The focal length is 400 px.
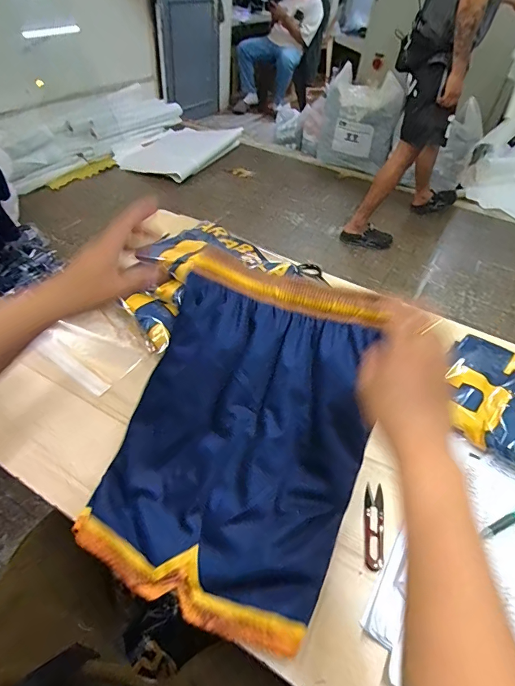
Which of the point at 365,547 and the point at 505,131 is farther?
the point at 505,131

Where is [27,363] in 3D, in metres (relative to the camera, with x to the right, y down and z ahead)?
(-0.355, 0.032, 0.611)

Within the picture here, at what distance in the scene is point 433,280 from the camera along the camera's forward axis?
6.958 ft

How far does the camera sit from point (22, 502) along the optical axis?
1.123 meters

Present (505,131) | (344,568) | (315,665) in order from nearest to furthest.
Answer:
(315,665) < (344,568) < (505,131)

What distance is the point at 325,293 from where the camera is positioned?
50.6 centimetres

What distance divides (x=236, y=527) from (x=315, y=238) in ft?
6.510

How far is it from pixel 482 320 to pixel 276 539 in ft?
5.874

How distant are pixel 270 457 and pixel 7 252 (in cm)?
179.6

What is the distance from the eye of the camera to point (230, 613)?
0.412m

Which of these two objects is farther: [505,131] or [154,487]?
[505,131]

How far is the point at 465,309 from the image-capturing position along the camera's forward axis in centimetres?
190.8

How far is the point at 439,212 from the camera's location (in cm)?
254.4

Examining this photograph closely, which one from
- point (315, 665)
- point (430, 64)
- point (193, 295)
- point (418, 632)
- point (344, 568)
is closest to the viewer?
point (418, 632)

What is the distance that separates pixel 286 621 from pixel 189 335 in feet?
1.100

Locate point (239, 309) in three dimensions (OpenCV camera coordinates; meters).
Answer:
(-0.024, -0.043, 0.518)

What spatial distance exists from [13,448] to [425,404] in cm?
54.5

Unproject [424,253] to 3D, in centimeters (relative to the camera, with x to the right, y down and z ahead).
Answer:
(93.1, -49.9, 220.8)

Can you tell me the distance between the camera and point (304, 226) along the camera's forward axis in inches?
90.73

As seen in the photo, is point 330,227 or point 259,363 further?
point 330,227

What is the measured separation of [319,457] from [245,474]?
9.0 centimetres

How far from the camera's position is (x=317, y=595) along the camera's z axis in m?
0.434

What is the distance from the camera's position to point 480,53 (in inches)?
85.51
